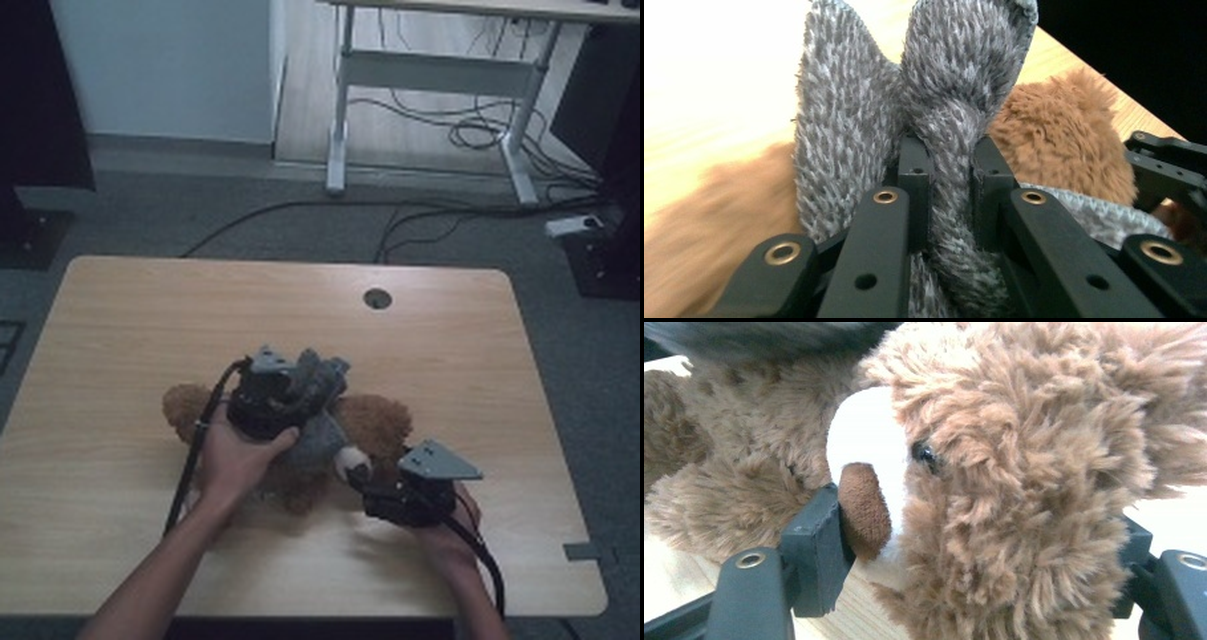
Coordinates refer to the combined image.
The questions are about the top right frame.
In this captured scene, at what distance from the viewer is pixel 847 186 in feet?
0.329

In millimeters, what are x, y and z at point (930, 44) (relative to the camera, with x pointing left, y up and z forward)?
(-1, 38, 95)

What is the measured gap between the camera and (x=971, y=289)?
8.3 cm

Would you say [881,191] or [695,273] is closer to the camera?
[881,191]

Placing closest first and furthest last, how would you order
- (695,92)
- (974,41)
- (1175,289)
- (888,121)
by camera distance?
(1175,289)
(974,41)
(888,121)
(695,92)

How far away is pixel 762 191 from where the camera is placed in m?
0.198

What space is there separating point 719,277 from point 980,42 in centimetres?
18.8

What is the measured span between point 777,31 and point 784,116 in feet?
0.369

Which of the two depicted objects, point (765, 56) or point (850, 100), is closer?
point (850, 100)

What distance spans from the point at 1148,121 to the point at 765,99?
0.428 meters

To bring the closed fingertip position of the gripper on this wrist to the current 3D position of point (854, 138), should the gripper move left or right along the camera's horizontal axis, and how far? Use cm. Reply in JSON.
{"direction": "left", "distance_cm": 3.0}

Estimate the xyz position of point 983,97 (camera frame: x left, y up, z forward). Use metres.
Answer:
(-0.020, 0.022, 0.101)

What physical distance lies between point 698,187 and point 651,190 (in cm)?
2.5

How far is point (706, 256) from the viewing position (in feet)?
0.557

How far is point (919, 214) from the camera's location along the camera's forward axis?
0.085 metres

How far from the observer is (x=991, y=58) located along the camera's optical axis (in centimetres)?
9.7

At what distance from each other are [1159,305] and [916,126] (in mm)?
78

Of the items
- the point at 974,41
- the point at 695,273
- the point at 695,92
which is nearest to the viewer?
the point at 974,41

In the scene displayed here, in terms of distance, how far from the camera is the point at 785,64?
267 millimetres

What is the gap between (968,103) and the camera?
100 millimetres

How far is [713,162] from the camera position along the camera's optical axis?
7.93 inches

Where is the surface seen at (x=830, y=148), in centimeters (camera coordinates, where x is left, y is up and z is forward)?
(3.3, 0.4, 10.1)

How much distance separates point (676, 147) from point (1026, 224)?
24.1cm

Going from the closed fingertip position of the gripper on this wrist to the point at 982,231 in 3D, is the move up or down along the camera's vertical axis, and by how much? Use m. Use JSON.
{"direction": "down", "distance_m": 0.026}

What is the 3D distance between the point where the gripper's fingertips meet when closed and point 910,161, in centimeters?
2.1

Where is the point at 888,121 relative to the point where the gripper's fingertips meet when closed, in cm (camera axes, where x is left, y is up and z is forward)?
(2.0, 1.0, 0.6)

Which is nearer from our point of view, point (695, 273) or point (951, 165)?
point (951, 165)
